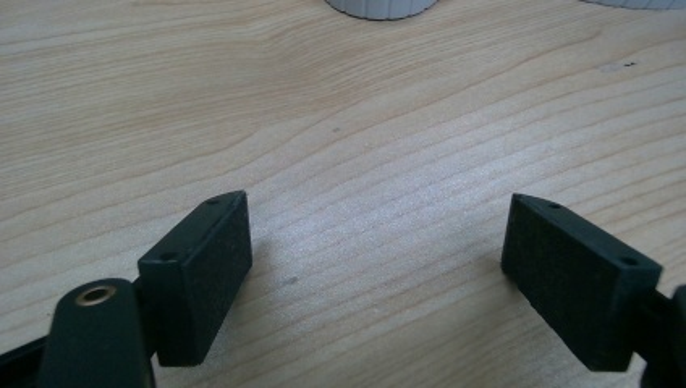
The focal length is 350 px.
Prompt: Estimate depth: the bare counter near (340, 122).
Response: 131 millimetres

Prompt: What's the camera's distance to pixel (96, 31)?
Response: 154 millimetres

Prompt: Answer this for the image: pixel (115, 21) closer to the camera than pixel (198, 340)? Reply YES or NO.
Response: NO

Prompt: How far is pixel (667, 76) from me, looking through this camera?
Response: 142 millimetres

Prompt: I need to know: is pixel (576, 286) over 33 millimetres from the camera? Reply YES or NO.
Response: YES

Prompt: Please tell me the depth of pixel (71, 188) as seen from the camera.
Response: 118 millimetres

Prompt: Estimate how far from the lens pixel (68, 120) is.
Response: 131 millimetres

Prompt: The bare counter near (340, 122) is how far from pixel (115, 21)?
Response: 117 millimetres

